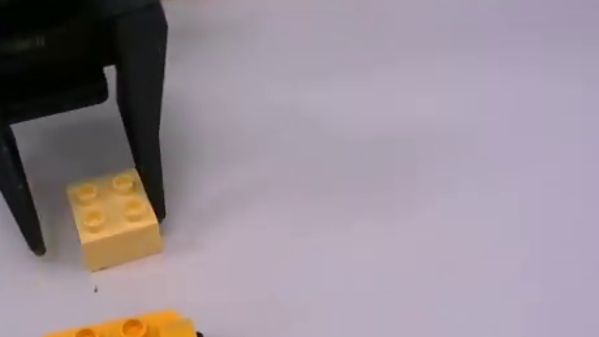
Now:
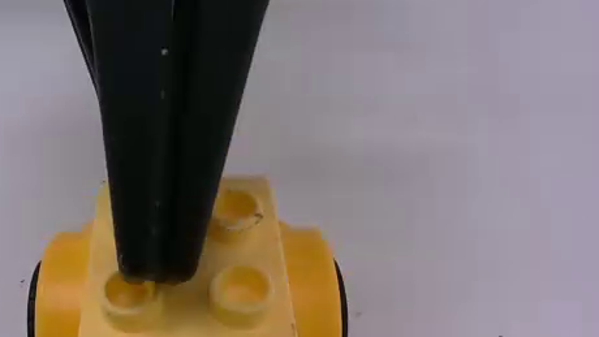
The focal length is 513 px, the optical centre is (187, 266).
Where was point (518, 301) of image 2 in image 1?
[329, 334]
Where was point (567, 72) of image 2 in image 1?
[367, 135]
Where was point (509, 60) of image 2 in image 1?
[327, 131]
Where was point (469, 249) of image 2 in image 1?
[297, 300]
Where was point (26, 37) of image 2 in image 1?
out of view
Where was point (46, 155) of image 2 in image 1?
out of view
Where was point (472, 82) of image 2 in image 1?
[300, 156]
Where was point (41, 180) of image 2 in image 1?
out of view
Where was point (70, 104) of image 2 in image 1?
out of view
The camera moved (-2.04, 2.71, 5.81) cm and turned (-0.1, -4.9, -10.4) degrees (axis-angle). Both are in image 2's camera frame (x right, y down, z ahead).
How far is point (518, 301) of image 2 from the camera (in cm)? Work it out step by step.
In image 1: (329, 334)
Lens distortion: small
Without the rotation = (329, 334) rotated by (0.1, 4.9, 10.4) degrees = (362, 364)
Disparity in x = 362 − 518 = -156 px
Pixels from centre = 362 − 187 = 175 px
Depth = (focal length × move right − pixels from centre × move ahead) / disparity = (513 × (-2.04) − 175 × 5.81) / (-156) = (-1046.52 − 1016.75) / (-156) = -2063.27 / (-156) = 13.2 cm
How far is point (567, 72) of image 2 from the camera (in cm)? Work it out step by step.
In image 1: (367, 135)
Lens distortion: small
Without the rotation = (367, 135) rotated by (0.1, 4.9, 10.4) degrees = (440, 169)
Disparity in x = 440 − 567 = -127 px
Pixels from centre = 440 − 187 = 253 px
Depth = (focal length × move right − pixels from centre × move ahead) / disparity = (513 × (-2.04) − 253 × 5.81) / (-127) = (-1046.52 − 1469.93) / (-127) = -2516.45 / (-127) = 19.8 cm
